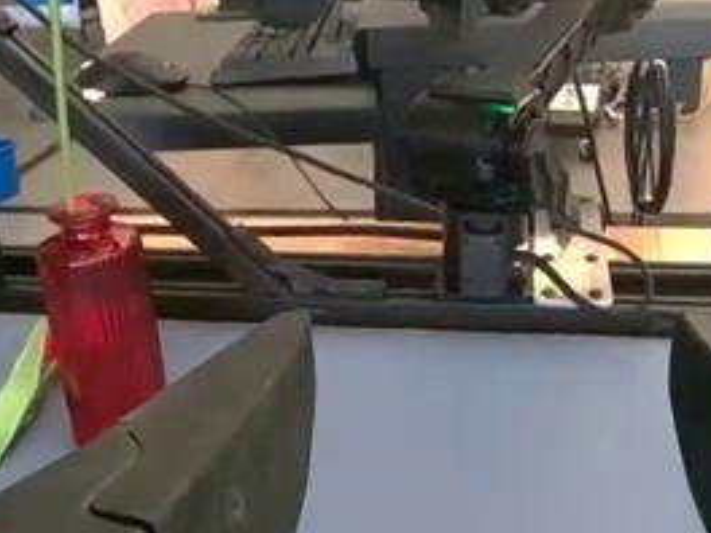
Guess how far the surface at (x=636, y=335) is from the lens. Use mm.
It's 552 millimeters away.
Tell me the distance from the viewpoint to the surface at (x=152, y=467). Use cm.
It's roughly 6.9 centimeters from the lens.
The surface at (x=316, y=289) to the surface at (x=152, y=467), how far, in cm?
Roughly 52.9 centimeters.
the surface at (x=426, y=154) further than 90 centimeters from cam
no
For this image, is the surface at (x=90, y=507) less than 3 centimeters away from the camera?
no
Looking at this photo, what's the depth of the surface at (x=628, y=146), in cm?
Maybe 133.7 centimeters.
